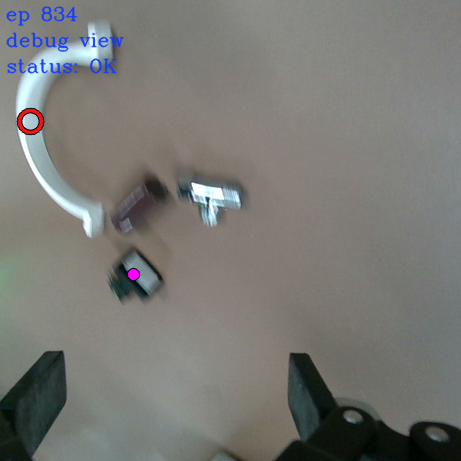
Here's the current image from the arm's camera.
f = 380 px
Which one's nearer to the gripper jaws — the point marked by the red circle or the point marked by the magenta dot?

the point marked by the magenta dot

